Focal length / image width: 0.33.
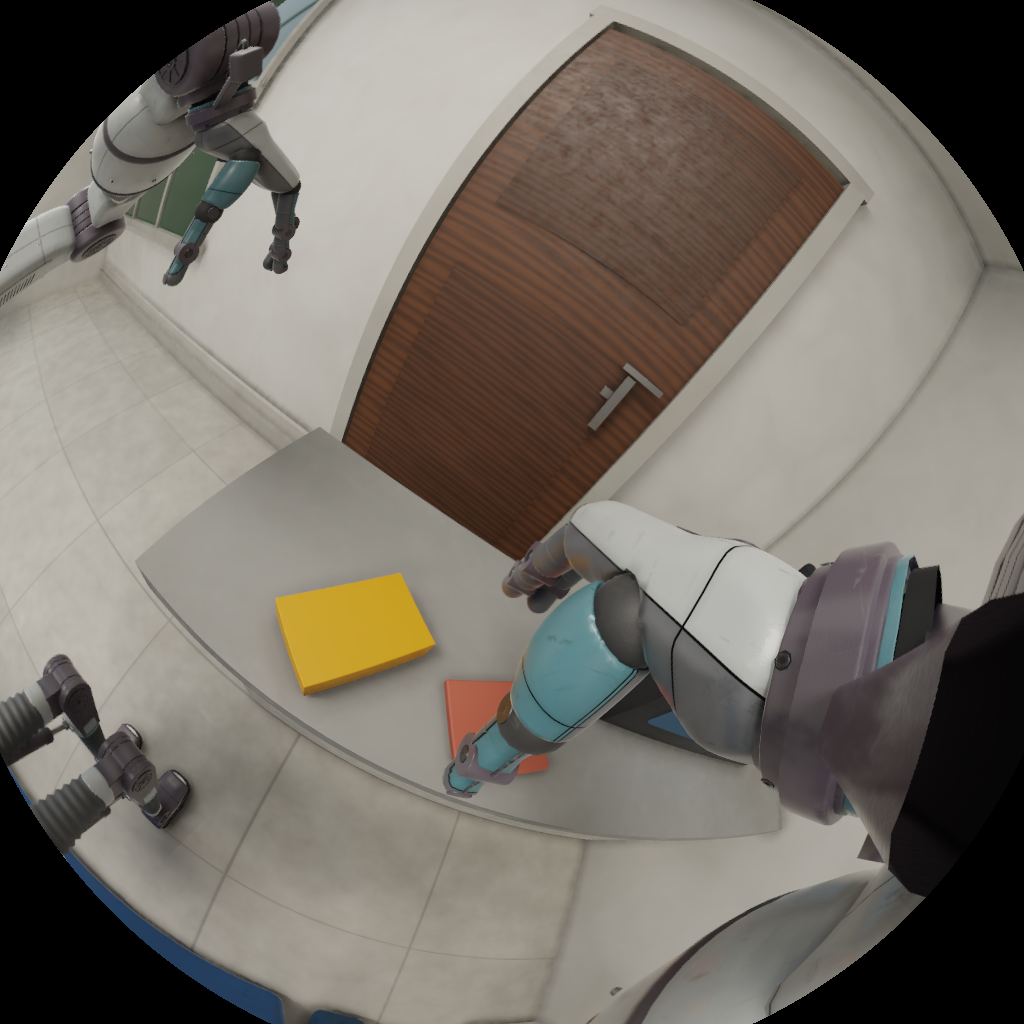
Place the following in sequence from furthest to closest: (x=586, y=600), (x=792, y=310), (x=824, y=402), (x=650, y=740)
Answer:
(x=824, y=402) → (x=792, y=310) → (x=650, y=740) → (x=586, y=600)

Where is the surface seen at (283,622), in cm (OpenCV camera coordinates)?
(-23.1, 11.2, 27.9)

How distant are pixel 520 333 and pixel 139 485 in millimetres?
1682

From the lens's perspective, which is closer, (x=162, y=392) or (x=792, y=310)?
(x=792, y=310)

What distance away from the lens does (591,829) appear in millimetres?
313

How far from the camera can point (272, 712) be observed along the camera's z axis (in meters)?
0.727

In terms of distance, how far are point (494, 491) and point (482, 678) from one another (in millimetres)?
904

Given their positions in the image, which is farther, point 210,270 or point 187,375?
point 187,375

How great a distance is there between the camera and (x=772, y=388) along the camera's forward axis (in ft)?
2.816

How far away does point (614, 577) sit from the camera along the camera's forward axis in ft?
0.332

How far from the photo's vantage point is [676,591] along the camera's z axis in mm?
77

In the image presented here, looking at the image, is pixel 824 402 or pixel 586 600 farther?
pixel 824 402

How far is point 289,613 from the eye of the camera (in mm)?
289

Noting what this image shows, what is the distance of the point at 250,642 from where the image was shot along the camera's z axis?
0.905 ft

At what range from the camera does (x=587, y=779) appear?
37.2 centimetres

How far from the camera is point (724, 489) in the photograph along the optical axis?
43.35 inches

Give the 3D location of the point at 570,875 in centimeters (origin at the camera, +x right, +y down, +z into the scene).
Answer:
(23.2, 144.2, 78.2)

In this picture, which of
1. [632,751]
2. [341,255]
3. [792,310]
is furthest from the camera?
[341,255]

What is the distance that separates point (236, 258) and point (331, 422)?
109.1 centimetres

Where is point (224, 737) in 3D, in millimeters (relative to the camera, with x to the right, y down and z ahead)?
(-873, 685, 606)

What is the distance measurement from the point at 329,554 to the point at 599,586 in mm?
407

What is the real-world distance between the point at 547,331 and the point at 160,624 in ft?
5.251

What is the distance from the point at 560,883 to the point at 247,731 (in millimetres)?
1263
